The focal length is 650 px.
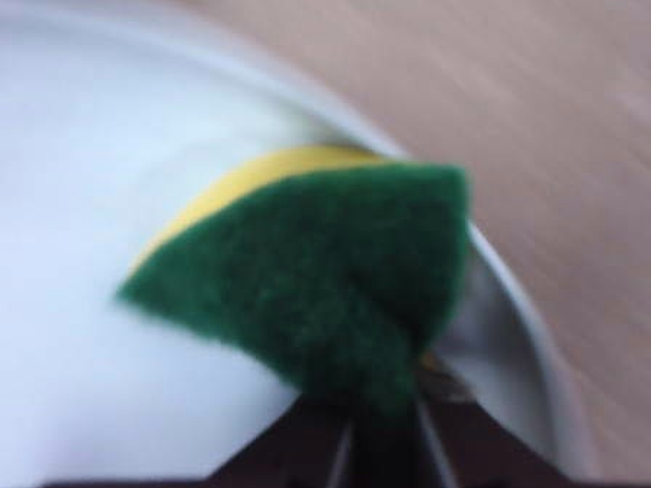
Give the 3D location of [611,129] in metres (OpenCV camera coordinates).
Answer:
(0.136, -0.054, 0.302)

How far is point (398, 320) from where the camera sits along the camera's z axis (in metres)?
0.111

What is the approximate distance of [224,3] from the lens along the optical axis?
0.307m

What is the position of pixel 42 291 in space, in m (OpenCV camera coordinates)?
(-0.107, 0.018, 0.263)

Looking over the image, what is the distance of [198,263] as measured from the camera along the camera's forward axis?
0.374ft

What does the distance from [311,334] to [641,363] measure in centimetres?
22.2

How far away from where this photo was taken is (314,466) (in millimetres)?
84

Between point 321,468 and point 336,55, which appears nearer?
point 321,468

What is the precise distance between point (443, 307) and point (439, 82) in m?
0.215

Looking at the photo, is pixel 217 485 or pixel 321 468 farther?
pixel 321 468

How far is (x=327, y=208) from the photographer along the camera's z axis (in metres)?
0.110

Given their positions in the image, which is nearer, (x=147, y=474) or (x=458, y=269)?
(x=458, y=269)

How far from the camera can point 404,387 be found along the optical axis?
106 mm

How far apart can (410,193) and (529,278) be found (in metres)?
0.189

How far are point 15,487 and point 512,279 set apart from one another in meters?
0.206

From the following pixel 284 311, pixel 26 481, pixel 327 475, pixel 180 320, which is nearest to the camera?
pixel 327 475

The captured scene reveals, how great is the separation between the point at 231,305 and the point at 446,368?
0.588ft

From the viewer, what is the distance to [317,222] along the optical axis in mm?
109

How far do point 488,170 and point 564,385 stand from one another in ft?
0.326

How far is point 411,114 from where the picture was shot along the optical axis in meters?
0.298

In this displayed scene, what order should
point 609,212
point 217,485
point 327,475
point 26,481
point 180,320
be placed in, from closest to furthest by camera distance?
point 217,485, point 327,475, point 180,320, point 26,481, point 609,212

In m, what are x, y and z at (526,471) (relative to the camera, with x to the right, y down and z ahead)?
(0.025, 0.029, 0.081)

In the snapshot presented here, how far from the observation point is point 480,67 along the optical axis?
0.307 metres
